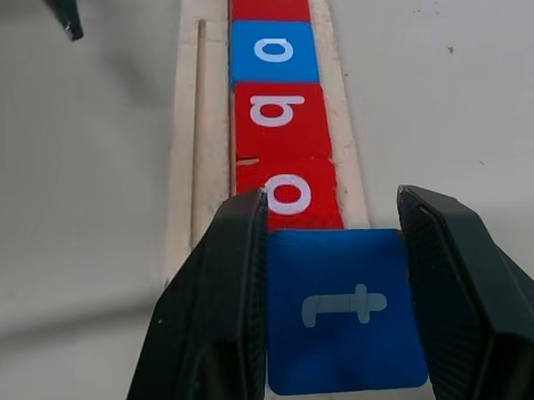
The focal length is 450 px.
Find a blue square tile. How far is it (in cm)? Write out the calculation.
Location: (342, 327)
Edge pixels: (345, 231), (348, 390)
Span in pixels = √((348 − 345)² + (390 − 231)²) = 159 px
Real span ≈ 3.2 cm
Depth = focal length × real span / span in pixels = 450 × 3.2 / 159 = 9.1 cm
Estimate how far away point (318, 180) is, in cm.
14.2
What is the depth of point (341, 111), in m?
0.17
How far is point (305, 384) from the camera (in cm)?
8.9
